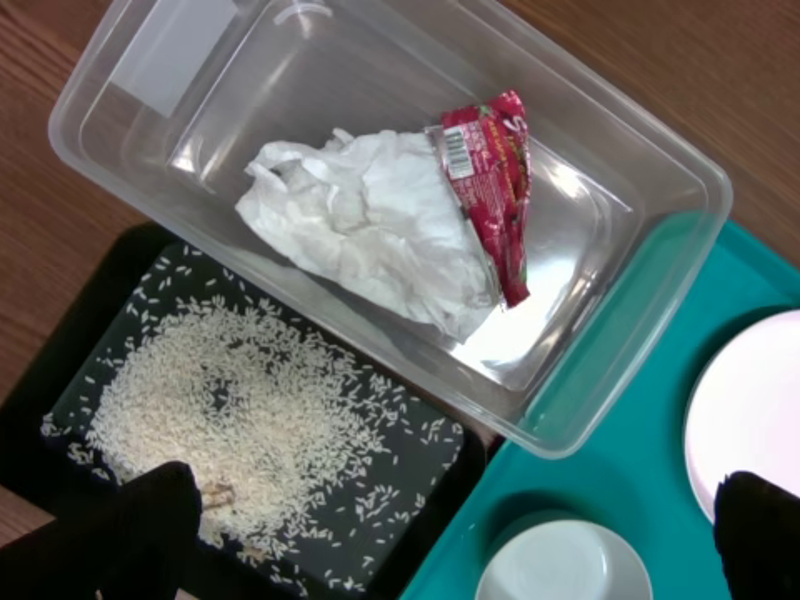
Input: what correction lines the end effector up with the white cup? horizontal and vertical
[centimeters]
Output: right: 7.8, down: 27.3
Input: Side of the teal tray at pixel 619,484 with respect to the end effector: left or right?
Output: right
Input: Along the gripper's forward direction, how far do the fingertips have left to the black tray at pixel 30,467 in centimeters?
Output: 19.9
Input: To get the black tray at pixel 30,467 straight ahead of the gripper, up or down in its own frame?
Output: down
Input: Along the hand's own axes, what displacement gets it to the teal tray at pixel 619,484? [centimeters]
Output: right: 11.8, down: 22.6, forward: 23.1
